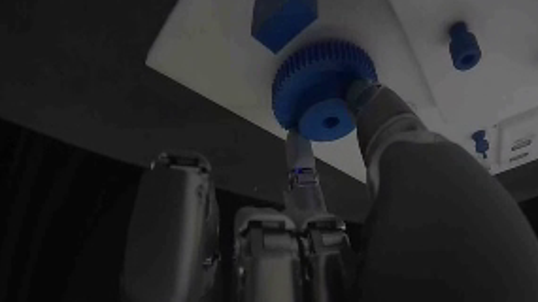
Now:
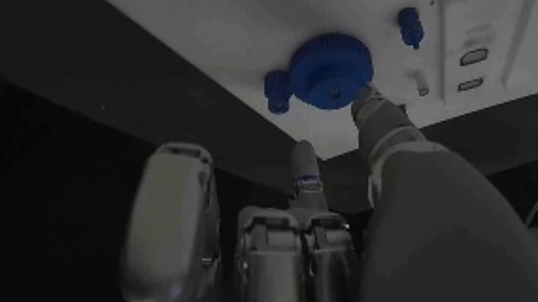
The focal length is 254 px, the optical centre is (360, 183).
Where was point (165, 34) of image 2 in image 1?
[324, 158]
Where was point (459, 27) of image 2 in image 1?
[511, 135]
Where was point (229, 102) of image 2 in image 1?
[352, 184]
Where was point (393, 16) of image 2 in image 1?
[470, 135]
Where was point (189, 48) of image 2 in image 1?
[338, 163]
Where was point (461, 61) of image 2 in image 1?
[512, 148]
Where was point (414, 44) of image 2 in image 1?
[483, 155]
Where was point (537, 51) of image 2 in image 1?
out of view
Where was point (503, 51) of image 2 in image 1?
out of view
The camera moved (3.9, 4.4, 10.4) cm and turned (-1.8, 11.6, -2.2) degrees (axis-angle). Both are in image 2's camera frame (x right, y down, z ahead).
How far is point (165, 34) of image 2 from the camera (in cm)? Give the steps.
Match in image 1: (324, 158)
Lens distortion: too large to triangulate
Depth ~ 11.5 cm
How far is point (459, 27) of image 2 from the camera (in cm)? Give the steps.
Match in image 1: (511, 135)
Lens distortion: too large to triangulate
Depth ~ 15.4 cm
